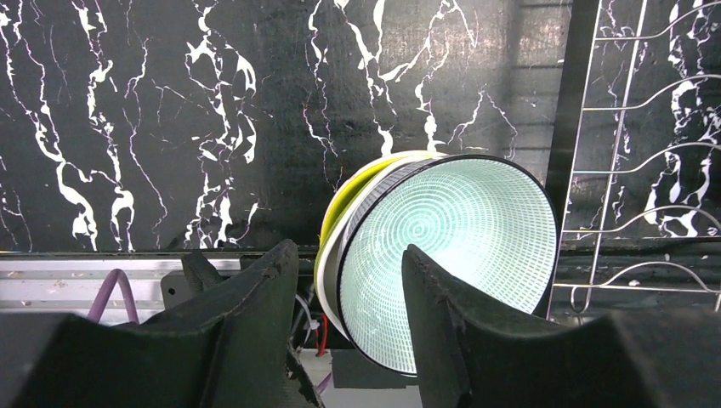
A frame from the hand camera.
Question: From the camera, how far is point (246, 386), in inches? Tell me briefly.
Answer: The depth of point (246, 386) is 3.1 in.

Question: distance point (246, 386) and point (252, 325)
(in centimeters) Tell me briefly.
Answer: The straight-line distance between point (246, 386) and point (252, 325) is 1.3 cm.

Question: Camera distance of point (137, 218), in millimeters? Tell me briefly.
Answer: The estimated depth of point (137, 218) from the camera is 307 mm.

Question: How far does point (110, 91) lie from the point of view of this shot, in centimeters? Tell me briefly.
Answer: From the lens, point (110, 91) is about 28.3 cm away.

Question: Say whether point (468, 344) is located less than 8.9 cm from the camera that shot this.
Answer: Yes.

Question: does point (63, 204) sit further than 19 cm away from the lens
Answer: Yes.

